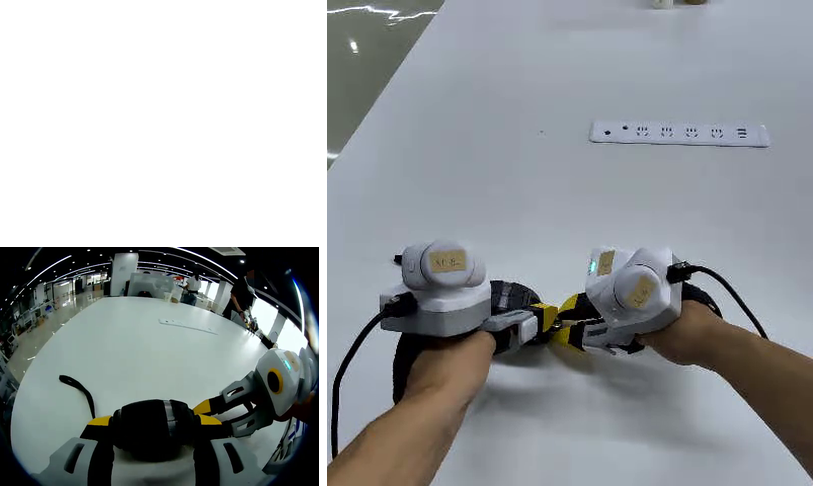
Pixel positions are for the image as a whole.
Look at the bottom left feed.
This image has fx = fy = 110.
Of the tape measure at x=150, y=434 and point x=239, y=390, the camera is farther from point x=239, y=390.
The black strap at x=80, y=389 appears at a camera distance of 15.3 cm.
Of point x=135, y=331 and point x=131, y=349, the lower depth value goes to point x=131, y=349.
